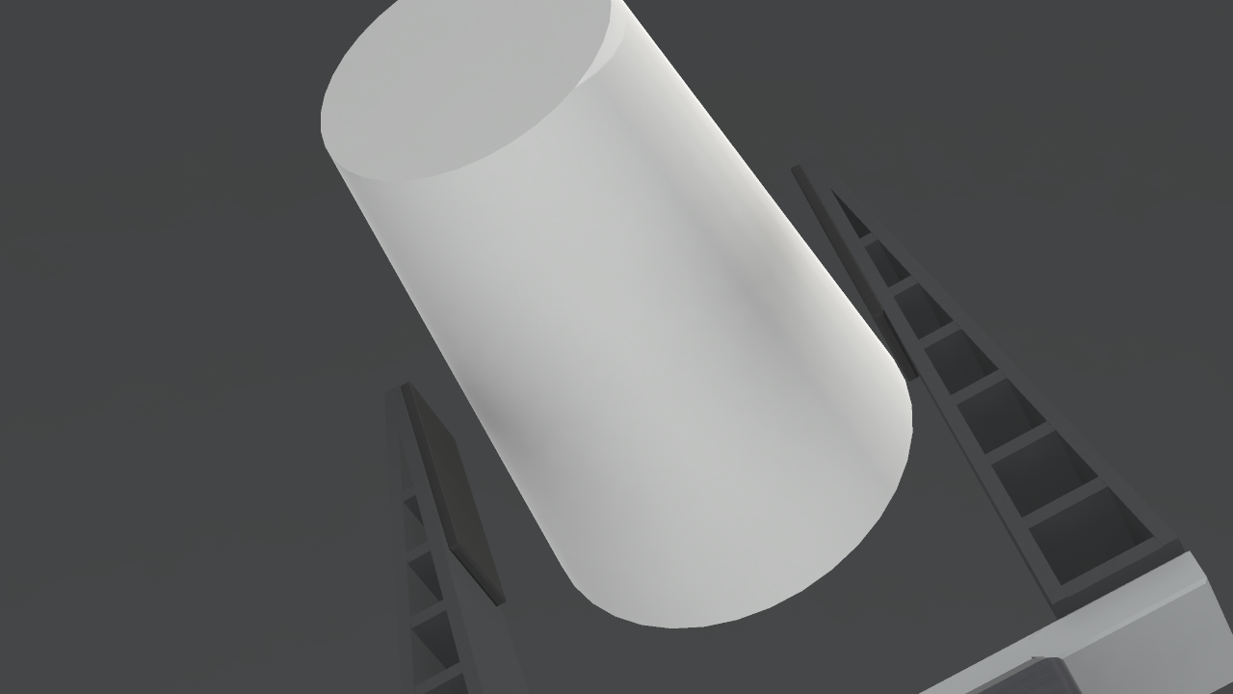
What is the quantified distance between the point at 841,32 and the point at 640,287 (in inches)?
80.39

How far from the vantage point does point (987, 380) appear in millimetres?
345

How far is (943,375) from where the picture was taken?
1.181 feet

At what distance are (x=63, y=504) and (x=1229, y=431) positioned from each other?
935 mm

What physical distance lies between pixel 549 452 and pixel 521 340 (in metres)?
0.028

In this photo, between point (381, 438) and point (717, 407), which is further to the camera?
point (381, 438)

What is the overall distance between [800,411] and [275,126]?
6.189 ft

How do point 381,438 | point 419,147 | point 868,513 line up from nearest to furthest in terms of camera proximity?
point 419,147 → point 868,513 → point 381,438

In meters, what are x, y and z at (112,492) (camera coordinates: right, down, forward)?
(-0.397, 0.114, 1.827)

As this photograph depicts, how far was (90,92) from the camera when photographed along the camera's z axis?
229.5cm

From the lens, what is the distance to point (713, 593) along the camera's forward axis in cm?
42.1

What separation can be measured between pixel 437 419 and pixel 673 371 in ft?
0.158

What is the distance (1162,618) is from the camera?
0.309 meters

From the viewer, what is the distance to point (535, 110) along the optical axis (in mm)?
361

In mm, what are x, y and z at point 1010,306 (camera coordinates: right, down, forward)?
(342, -35, 2016)

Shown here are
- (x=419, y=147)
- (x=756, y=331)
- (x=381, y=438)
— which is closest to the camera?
(x=419, y=147)

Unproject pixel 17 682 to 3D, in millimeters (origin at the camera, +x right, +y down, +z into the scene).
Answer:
(-430, 241, 1665)

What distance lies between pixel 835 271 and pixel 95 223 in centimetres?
67.4

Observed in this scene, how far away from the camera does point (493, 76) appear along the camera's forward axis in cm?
37.2

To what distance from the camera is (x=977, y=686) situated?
31.1 centimetres

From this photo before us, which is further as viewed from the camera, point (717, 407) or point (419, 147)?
point (717, 407)

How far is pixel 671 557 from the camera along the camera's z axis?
1.365ft

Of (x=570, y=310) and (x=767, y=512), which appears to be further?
(x=767, y=512)
